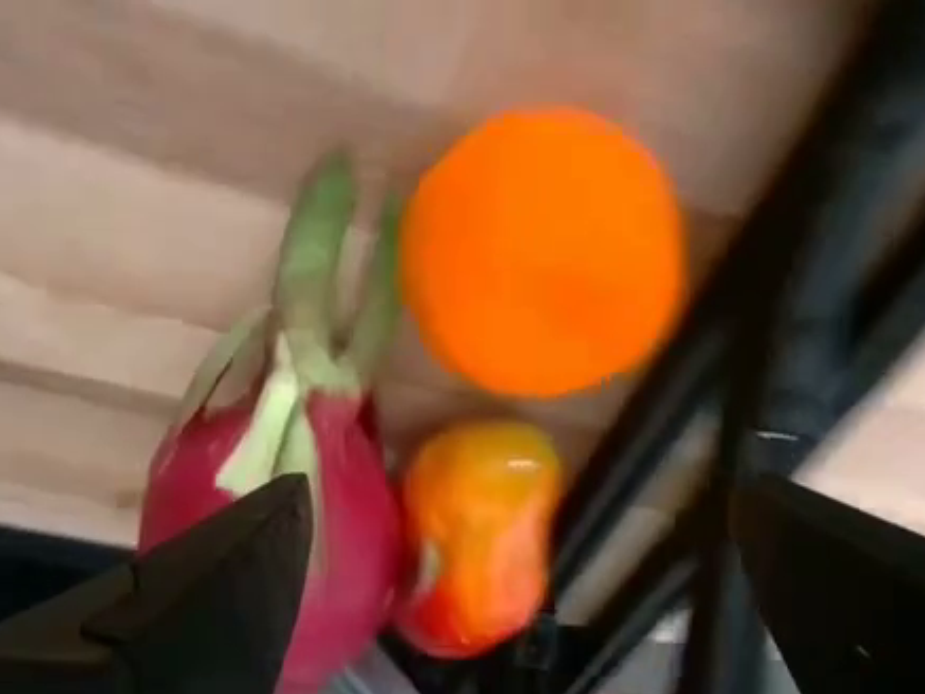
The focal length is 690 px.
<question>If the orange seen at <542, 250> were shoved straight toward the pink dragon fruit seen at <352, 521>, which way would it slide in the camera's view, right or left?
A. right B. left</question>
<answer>B. left</answer>
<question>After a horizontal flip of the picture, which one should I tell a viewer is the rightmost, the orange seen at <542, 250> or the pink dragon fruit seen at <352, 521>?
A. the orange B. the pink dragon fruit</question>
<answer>B. the pink dragon fruit</answer>
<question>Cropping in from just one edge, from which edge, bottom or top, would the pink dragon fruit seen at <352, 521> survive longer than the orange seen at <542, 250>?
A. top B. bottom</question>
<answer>A. top</answer>
